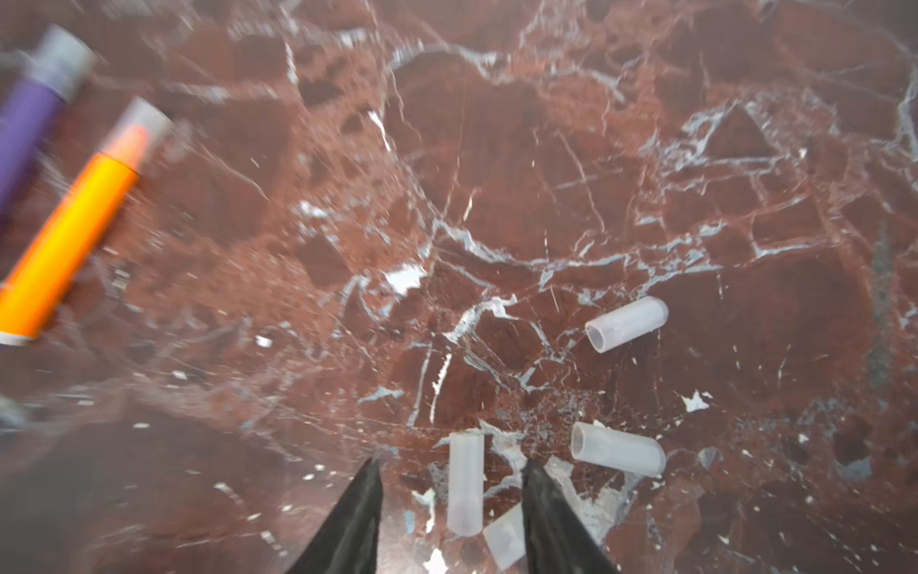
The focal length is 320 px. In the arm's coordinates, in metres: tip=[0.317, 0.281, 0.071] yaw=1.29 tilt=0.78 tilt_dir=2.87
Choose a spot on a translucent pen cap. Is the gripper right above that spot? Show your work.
Translucent pen cap: at (141, 128)
Where the gripper would land: (451, 448)
Offset right in the picture ~ -0.179 m
Offset up in the picture ~ 0.156 m
Picture right, in the arm's axes = (cos(yaw), sin(yaw)) = (cos(1.29), sin(1.29)) = (0.277, 0.961)
Picture up, in the arm's axes = (-sin(yaw), cos(yaw)) = (-0.961, 0.277)
Move = offset right * picture right + offset up * picture up = -0.179 * (0.277, 0.961) + 0.156 * (-0.961, 0.277) = (-0.199, -0.129) m
New position = tip + move = (0.317, 0.281) + (-0.199, -0.129) = (0.118, 0.152) m
Distance to move = sqrt((-0.199)**2 + (-0.129)**2) = 0.237 m
Lined up (within 0.02 m)? 0.237 >= 0.02, so no
